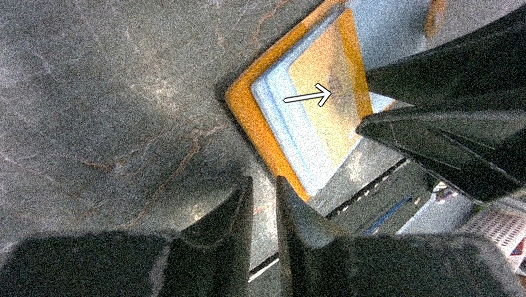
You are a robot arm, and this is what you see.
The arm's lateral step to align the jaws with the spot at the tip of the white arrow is 0.038 m to the right.
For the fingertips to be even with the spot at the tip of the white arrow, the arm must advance 0.041 m.
